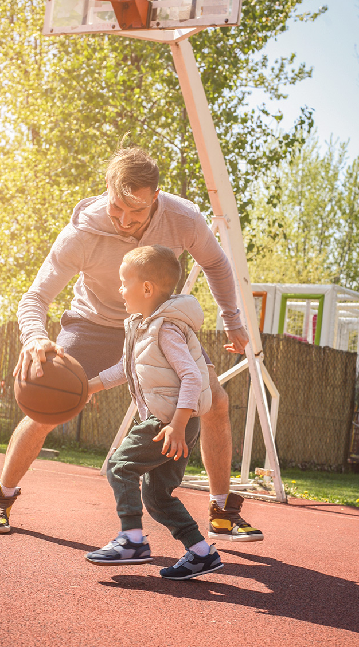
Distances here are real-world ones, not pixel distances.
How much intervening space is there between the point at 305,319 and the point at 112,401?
304 inches

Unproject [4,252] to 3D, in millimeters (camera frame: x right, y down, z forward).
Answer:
(-4614, -1880, 18539)

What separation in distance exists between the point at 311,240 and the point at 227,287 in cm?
2932

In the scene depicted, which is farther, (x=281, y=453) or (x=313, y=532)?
(x=281, y=453)

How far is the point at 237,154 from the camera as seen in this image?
1364cm

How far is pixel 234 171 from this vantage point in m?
13.6

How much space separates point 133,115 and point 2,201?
6.22 m

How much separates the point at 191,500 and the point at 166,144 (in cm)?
998

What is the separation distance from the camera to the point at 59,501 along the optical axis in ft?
16.0

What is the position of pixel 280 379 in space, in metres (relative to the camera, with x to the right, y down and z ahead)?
(1.56, 0.88, 11.00)

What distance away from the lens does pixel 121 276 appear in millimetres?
2990

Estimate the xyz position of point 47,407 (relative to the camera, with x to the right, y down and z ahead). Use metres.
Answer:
(-0.58, 0.37, 3.07)

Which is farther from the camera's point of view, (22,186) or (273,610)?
(22,186)

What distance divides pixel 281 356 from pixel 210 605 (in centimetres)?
853

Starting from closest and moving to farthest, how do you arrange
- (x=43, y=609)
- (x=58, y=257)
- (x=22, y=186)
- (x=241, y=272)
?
1. (x=43, y=609)
2. (x=58, y=257)
3. (x=241, y=272)
4. (x=22, y=186)

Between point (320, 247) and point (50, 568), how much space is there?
30930mm

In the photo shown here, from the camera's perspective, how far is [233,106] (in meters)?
14.0

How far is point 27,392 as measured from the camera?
9.93 feet

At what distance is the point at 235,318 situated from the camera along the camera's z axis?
412cm

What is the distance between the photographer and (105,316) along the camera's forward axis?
3.73 meters

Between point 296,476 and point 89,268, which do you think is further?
point 296,476

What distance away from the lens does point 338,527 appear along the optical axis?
5.08m

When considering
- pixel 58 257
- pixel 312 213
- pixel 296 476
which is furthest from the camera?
pixel 312 213
